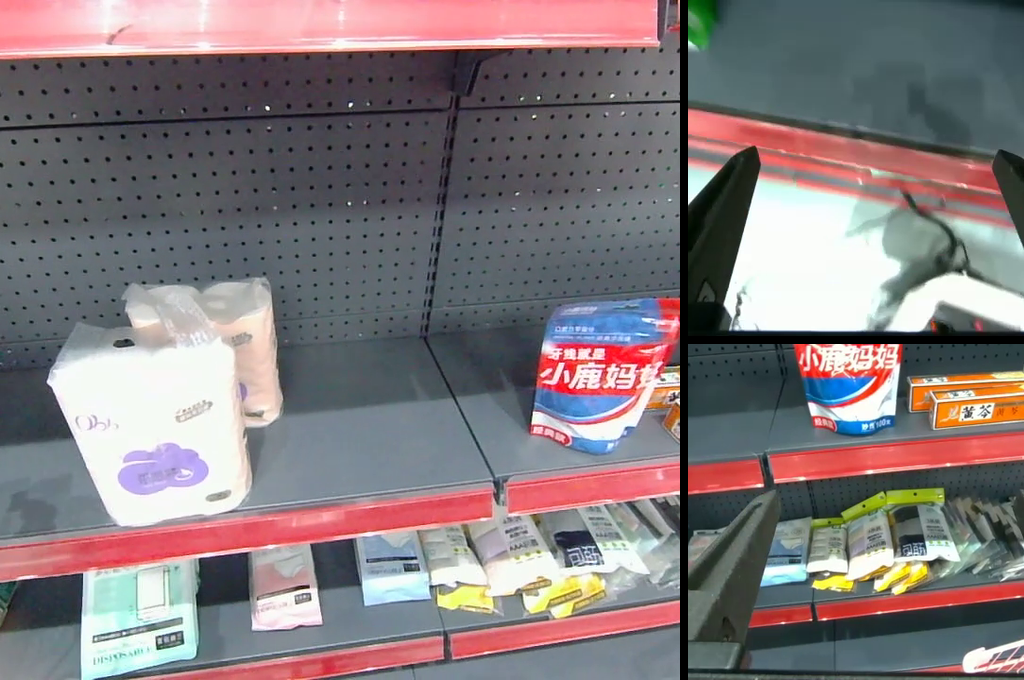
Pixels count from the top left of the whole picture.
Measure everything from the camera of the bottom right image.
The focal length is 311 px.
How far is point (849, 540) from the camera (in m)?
0.807
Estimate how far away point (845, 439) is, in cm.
43.2
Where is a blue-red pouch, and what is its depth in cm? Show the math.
Location: (849, 385)
Edge pixels: (804, 389), (897, 389)
Apparent span = 897 - 804 = 93 px
Actual span ≈ 12.7 cm
Depth = focal length * actual span / apparent span = 311 * 12.7 / 93 = 42.5 cm
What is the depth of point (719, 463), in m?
0.419
